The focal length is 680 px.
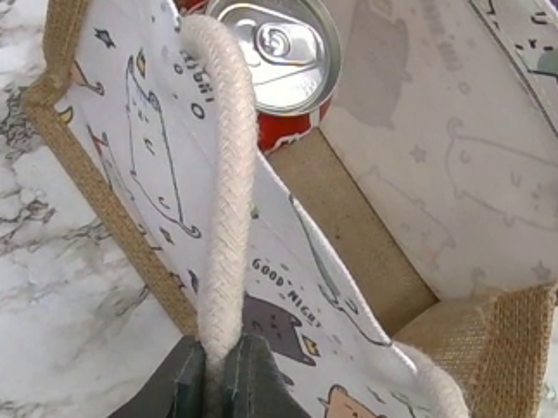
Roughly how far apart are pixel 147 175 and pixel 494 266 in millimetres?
169

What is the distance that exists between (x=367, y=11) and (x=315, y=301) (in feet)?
0.517

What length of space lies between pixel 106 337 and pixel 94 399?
0.094 ft

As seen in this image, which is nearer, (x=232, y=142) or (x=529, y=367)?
(x=232, y=142)

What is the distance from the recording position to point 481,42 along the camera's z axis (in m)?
0.275

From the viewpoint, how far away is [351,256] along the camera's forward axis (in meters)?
0.373

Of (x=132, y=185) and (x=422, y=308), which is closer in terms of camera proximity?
(x=132, y=185)

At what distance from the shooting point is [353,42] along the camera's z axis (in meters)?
0.329

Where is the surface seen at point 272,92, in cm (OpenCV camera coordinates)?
(-0.3, -4.0, 23.9)

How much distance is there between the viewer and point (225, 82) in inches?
6.08

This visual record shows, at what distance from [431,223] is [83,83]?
0.184 meters

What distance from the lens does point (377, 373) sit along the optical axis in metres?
0.210

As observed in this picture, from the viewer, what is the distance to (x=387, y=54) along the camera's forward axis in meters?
0.317

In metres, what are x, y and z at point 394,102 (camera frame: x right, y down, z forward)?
(0.054, -0.050, 0.328)

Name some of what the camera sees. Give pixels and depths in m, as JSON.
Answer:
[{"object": "bag", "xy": [455, 173], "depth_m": 0.320}]

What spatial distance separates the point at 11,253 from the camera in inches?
11.69

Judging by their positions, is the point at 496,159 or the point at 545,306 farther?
the point at 496,159

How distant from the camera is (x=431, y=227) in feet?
1.159
